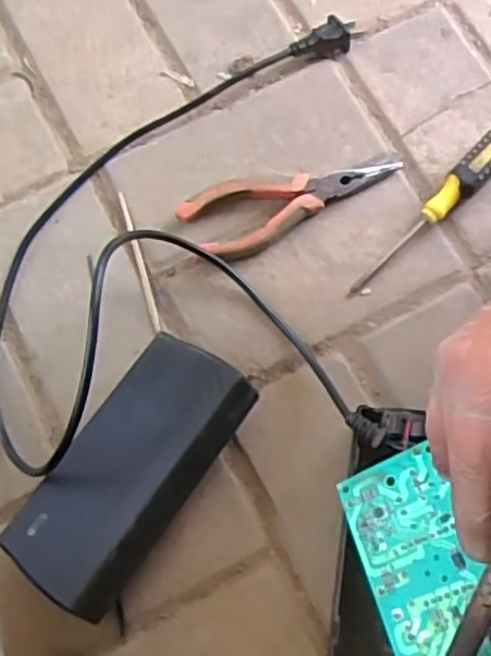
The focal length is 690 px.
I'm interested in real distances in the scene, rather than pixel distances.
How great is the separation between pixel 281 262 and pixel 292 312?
37mm

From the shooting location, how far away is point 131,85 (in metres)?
0.530

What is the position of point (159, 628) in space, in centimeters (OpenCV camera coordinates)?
(-5.1, 17.9, 41.0)

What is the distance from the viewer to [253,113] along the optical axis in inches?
20.33

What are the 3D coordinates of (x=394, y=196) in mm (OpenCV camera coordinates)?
(107, -94, 496)

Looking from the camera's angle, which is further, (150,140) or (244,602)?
(150,140)

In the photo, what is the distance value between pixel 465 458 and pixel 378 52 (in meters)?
0.371

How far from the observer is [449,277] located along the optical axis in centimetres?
47.8

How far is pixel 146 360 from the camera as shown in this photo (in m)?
0.430

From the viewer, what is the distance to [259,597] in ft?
1.361

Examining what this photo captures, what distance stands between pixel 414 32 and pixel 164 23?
7.61 inches

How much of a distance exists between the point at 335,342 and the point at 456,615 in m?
0.188

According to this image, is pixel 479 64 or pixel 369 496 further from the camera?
pixel 479 64

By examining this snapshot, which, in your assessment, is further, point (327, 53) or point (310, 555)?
point (327, 53)

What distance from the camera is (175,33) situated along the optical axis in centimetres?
54.4

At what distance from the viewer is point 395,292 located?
0.473 metres

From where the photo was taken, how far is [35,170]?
50.7 cm

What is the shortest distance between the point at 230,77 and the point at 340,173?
114 mm

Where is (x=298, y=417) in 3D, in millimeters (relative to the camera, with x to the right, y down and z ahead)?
(35, 58, 448)

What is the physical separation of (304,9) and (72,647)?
0.488m

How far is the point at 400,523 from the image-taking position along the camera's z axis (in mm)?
372

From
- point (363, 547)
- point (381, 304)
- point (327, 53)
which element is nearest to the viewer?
point (363, 547)

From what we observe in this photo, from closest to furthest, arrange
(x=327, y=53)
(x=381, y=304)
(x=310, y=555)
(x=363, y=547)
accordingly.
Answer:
(x=363, y=547) < (x=310, y=555) < (x=381, y=304) < (x=327, y=53)
